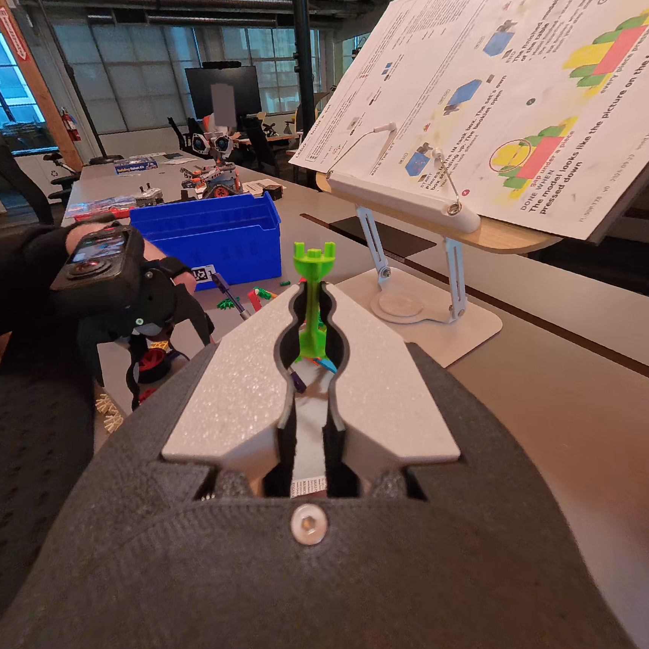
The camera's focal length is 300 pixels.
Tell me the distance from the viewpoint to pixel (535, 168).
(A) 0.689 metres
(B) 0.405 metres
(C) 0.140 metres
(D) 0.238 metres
D
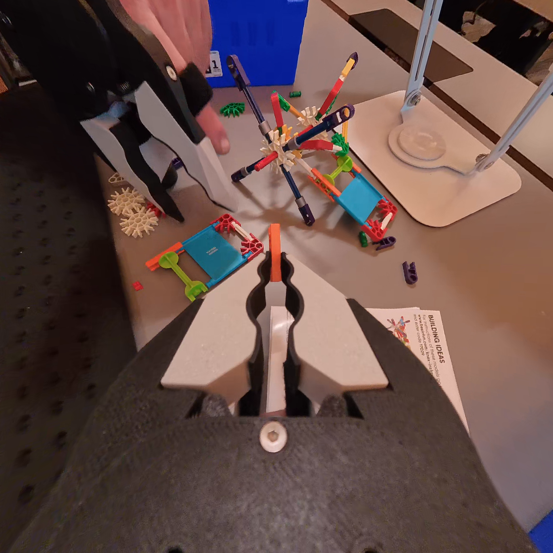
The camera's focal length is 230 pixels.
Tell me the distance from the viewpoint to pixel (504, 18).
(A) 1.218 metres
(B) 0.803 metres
A
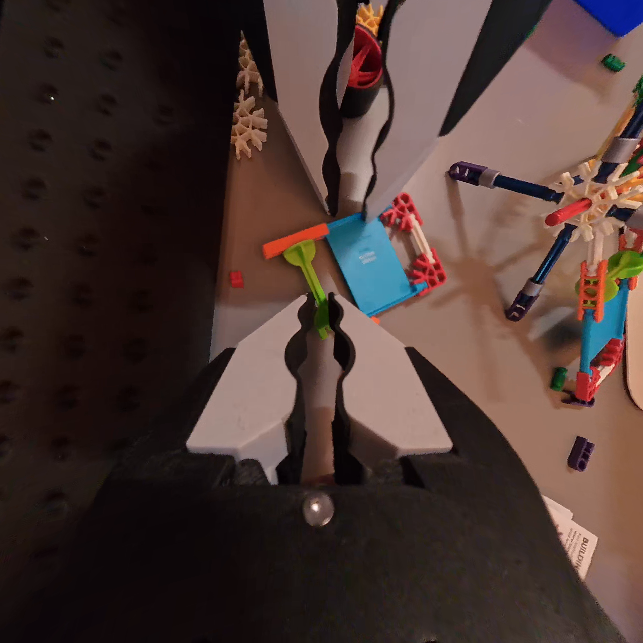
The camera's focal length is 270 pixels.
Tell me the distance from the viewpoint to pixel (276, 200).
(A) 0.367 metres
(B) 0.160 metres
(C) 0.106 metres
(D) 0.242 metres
B
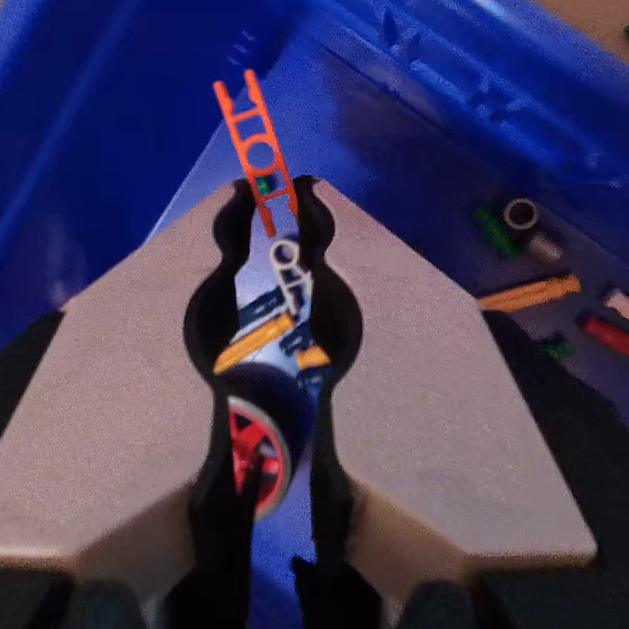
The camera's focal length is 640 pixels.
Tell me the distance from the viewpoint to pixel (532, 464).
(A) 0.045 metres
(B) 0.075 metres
B
